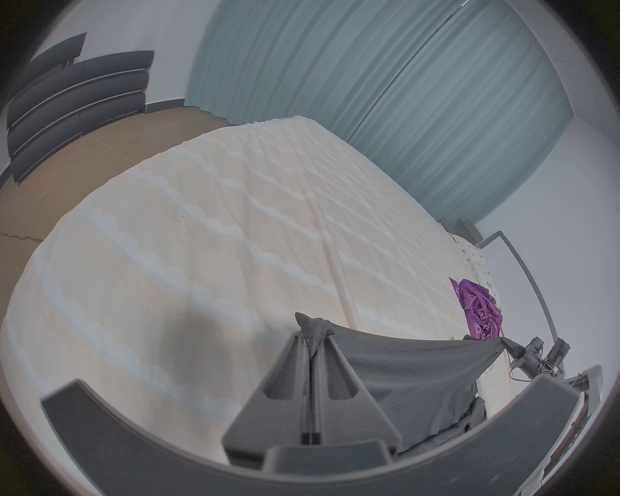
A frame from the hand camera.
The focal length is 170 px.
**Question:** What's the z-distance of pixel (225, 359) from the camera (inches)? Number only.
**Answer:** 4.3

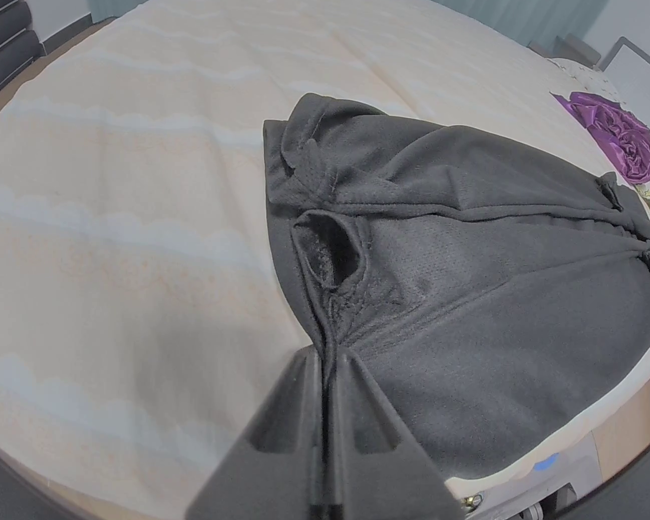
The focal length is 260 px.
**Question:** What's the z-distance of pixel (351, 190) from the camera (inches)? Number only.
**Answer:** 4.9

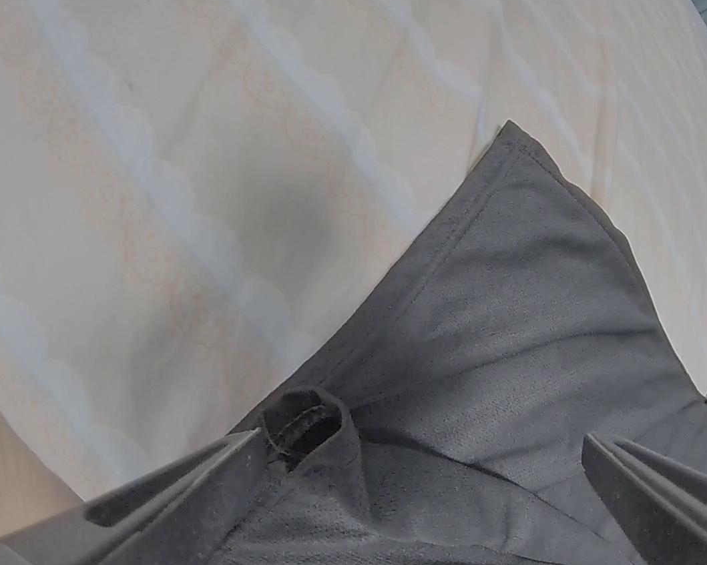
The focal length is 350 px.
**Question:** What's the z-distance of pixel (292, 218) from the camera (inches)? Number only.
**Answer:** 5.5

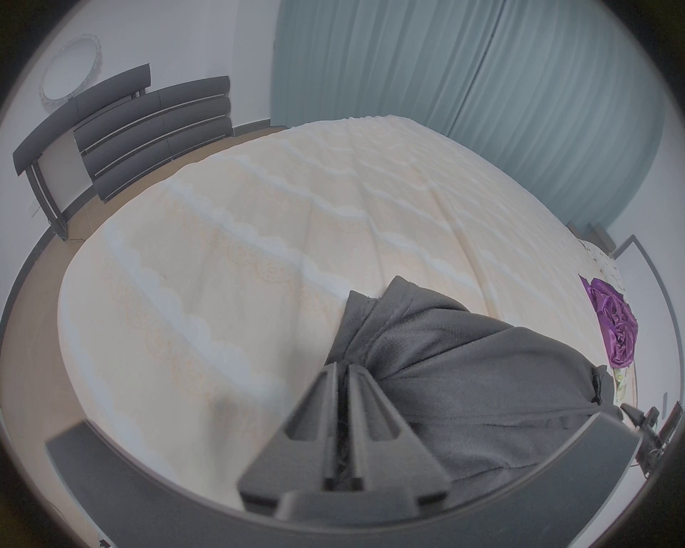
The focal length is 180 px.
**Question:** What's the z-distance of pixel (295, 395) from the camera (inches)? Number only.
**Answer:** 3.2

